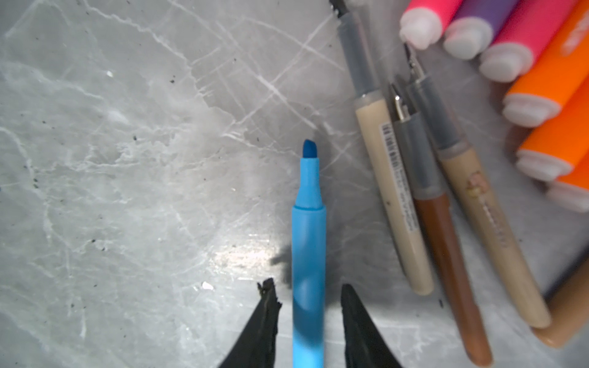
how do i move the hand so it points straight at the brown pen located at (x=432, y=203), left/right and up/down
Use a full sentence.
Pointing the fingers straight at the brown pen located at (x=432, y=203) calls for a shift of 51 millimetres to the right and 42 millimetres up.

does the gripper need to shift right to line up with the beige pen located at (x=457, y=155)
Yes

Operator question: how far should I jog the arm left/right and up/down to center on the cream-barrelled pen located at (x=373, y=115)? Use a full sentence.
The planar move that aligns the end effector with the cream-barrelled pen located at (x=373, y=115) is 26 millimetres to the right and 72 millimetres up.

What forward advance puts the fingertips level with the brown pen located at (x=432, y=203)? Use a full sentence.
In the gripper's forward direction, the gap from the tips to the brown pen located at (x=432, y=203) measures 8 millimetres.

The beige pen located at (x=457, y=155) - up or down from the gripper's centerline in the wrist image? Use a full sentence.
In the camera picture, the jaws need to travel toward the beige pen located at (x=457, y=155) by going up.

Range to the cream-barrelled pen located at (x=373, y=115)? Use a full sentence.
The z-distance from the camera to the cream-barrelled pen located at (x=373, y=115) is 81 millimetres.

